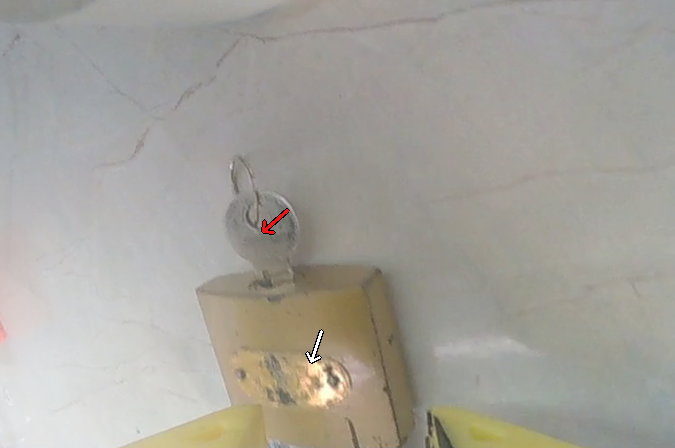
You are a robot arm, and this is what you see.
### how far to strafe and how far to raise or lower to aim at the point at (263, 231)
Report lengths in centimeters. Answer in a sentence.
You point straight at the point at (263, 231) after moving 1.8 centimetres to the left and 2.0 centimetres up.

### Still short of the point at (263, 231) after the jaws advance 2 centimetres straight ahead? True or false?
True.

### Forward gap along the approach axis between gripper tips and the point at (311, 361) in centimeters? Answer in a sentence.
The along-axis distance from the fingertips to the point at (311, 361) works out to 2.2 centimetres.

